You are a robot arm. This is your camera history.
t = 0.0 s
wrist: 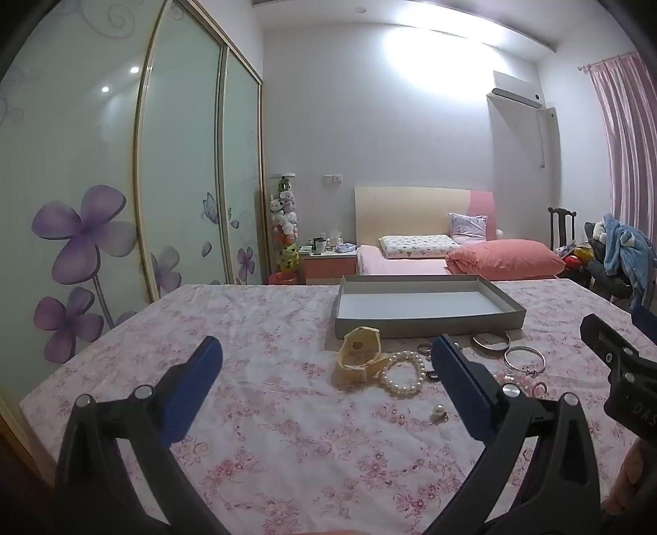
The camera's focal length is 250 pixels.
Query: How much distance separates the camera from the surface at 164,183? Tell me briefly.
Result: Roughly 0.97 m.
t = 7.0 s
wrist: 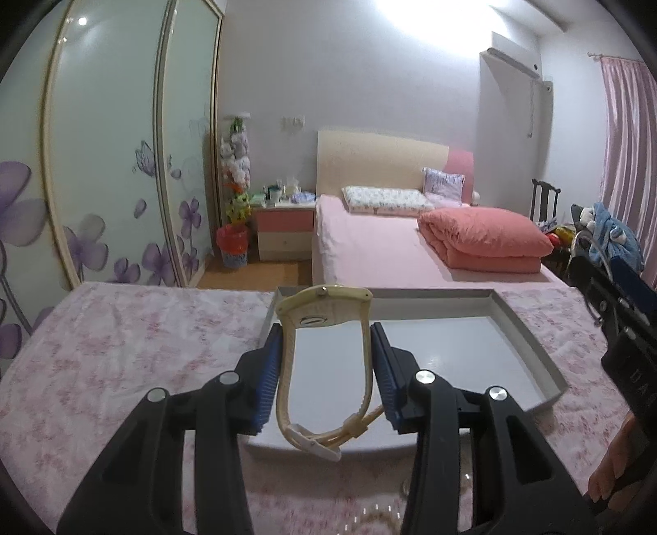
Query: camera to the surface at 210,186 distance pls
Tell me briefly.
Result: It's about 1.90 m away.
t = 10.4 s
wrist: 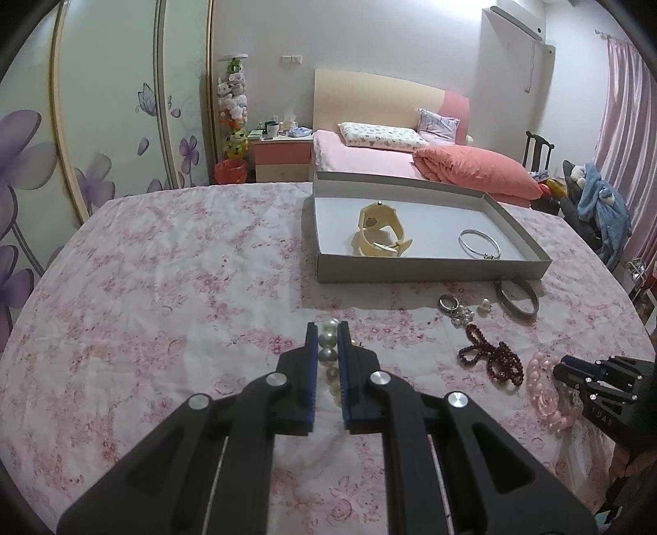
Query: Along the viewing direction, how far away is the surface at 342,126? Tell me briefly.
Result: Its depth is about 1.76 m.
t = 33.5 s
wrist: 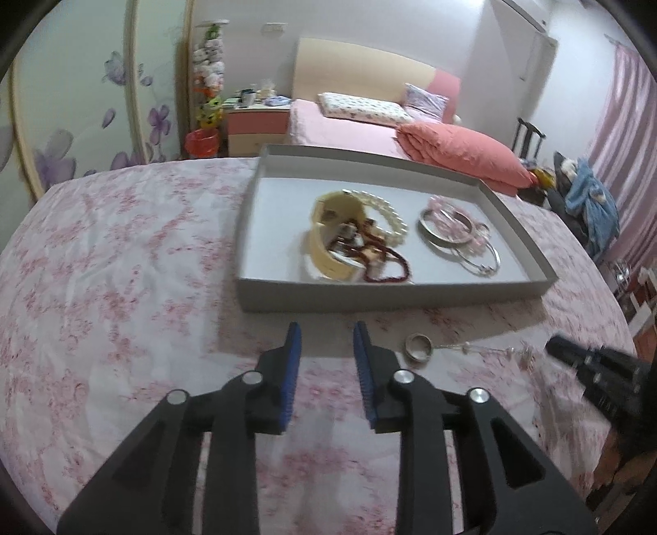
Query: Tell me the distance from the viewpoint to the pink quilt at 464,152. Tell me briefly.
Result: About 0.97 m.
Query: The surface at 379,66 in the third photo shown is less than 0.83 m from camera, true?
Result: Nope
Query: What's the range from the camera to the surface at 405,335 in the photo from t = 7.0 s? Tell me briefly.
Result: 0.29 m.
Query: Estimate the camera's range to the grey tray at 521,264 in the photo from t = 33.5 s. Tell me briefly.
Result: Roughly 0.25 m.
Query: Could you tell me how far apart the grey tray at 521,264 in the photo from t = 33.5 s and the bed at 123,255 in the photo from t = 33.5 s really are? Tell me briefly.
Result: About 0.44 m, straight-line.
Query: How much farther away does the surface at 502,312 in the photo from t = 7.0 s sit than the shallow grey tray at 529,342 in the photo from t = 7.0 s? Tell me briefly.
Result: Looks like 0.06 m.
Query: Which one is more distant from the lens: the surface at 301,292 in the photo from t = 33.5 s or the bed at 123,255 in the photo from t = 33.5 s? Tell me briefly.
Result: The bed at 123,255 in the photo from t = 33.5 s is deeper.
